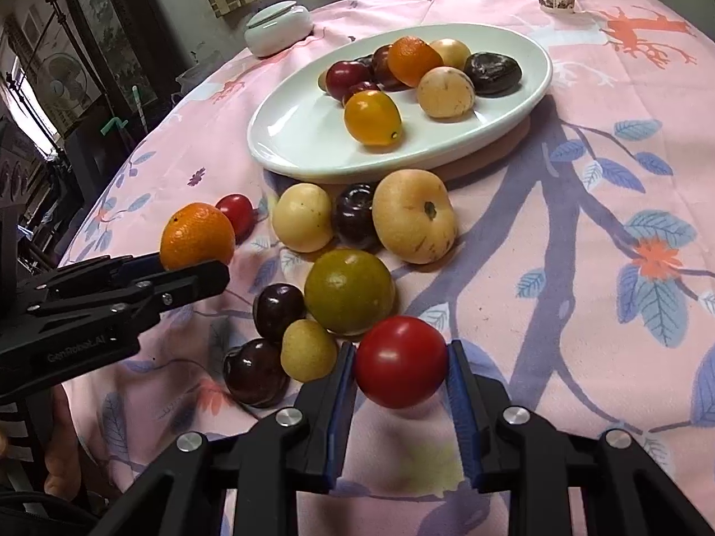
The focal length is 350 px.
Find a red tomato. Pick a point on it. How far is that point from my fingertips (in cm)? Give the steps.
Where the fingertips would meet: pixel (406, 359), depth: about 12.9 cm
Red tomato: pixel (400, 362), depth: about 10.6 cm
Forward = object depth - fingertip depth = 10.6 - 12.9 = -2.3 cm
Right of the fingertips: about -0.2 cm
Down from the fingertips: about -0.6 cm
Total distance = sqrt(forward^2 + right^2 + down^2) = sqrt((-2.3)^2 + (-0.2)^2 + (-0.6)^2) = 2.4 cm
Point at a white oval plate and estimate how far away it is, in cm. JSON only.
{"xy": [291, 145], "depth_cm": 26.6}
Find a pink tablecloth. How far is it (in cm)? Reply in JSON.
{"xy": [660, 167], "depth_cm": 16.6}
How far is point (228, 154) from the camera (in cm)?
31.6
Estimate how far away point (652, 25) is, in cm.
27.2
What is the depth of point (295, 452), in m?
0.068
